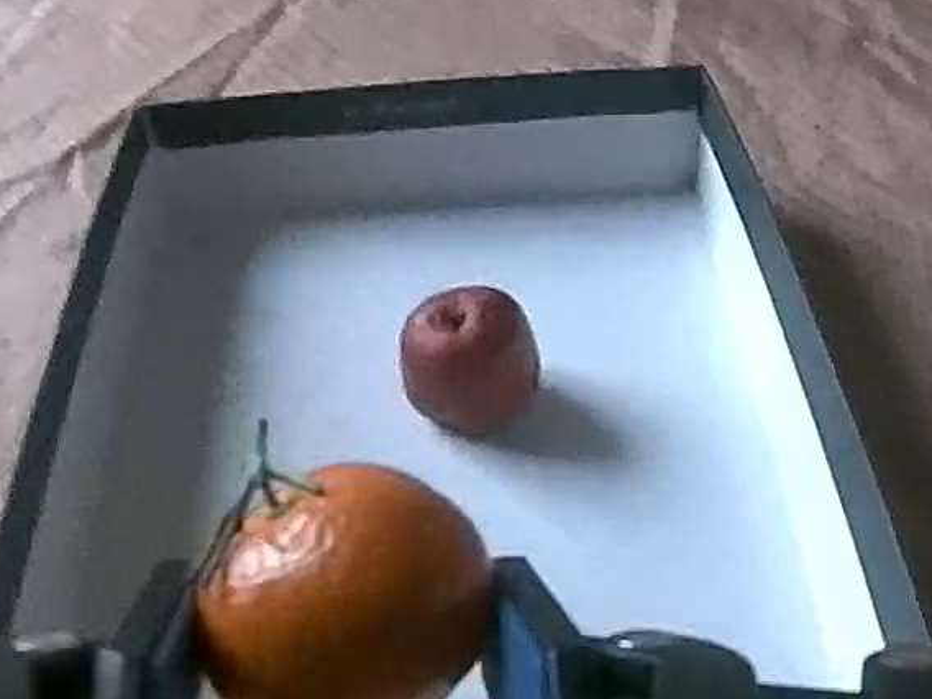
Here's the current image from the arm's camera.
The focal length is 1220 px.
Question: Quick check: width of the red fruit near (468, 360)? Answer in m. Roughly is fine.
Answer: 0.03 m

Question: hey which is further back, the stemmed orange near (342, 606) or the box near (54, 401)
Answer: the box

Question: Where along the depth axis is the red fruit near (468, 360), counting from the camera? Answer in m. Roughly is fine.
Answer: 0.29 m

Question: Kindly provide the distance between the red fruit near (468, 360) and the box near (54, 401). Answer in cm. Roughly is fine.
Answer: 10 cm

